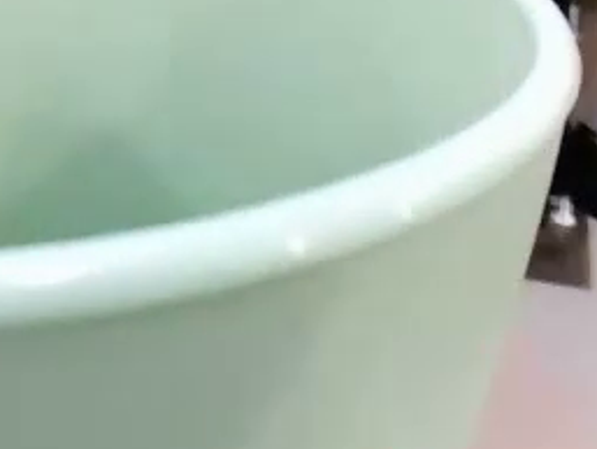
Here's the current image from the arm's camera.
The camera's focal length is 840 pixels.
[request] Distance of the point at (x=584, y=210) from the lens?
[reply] 229.8 cm
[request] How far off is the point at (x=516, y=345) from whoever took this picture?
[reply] 60.5 cm
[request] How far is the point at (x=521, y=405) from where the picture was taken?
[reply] 55.8 cm
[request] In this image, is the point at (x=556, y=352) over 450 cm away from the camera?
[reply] no
